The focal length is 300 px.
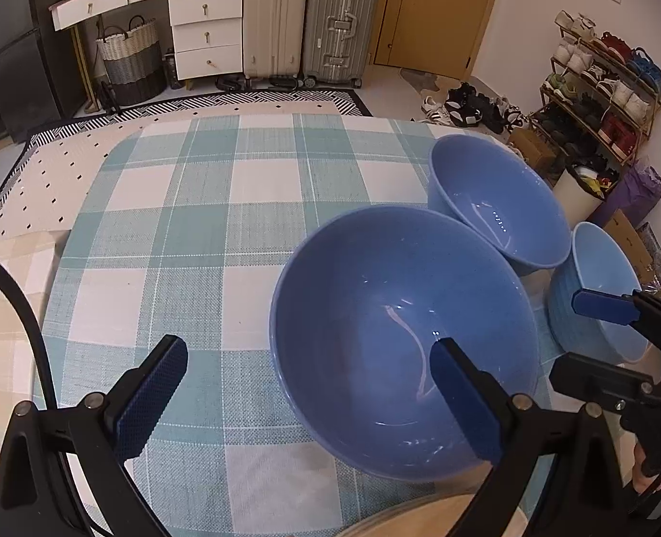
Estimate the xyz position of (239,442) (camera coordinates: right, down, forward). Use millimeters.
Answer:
(-73, 149, 208)

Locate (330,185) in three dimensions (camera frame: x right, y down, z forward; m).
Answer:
(0.000, -0.116, 0.401)

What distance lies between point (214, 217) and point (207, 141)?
0.175m

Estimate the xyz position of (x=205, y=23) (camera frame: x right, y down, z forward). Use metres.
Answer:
(-0.735, -1.501, 1.200)

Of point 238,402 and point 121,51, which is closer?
point 238,402

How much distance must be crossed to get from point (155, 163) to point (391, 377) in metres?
0.439

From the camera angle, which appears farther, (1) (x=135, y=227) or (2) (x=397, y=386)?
(1) (x=135, y=227)

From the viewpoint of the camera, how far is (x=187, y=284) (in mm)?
285

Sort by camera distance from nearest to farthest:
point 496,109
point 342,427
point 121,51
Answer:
point 342,427
point 121,51
point 496,109

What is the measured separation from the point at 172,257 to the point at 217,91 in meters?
1.859

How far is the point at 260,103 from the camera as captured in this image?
1.559 meters

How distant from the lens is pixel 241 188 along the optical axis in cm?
37.3

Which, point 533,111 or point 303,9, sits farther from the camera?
point 533,111

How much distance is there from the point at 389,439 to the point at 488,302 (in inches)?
6.01

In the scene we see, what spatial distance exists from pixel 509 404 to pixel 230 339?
244 mm

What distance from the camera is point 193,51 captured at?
1.352 metres

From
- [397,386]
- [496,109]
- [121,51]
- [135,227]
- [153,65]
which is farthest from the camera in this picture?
[496,109]

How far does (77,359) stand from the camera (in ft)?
0.687

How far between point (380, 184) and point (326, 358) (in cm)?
27.7

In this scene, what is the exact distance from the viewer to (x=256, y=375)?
24.7 cm

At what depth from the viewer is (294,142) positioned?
0.445 m

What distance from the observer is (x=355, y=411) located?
0.765ft

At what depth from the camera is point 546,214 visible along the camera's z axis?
32.5 cm
